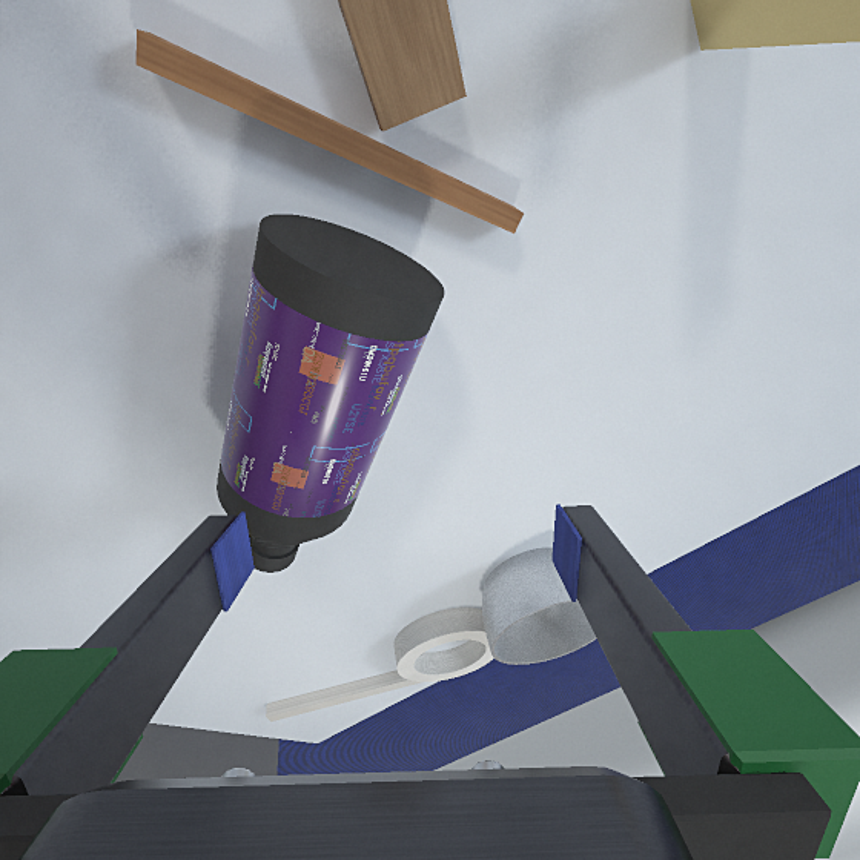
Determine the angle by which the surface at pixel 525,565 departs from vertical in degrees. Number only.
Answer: 18
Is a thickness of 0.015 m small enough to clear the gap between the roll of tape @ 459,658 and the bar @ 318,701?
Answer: nope
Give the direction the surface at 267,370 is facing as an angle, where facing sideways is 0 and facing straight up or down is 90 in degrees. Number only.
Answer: 48
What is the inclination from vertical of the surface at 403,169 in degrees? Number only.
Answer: 90
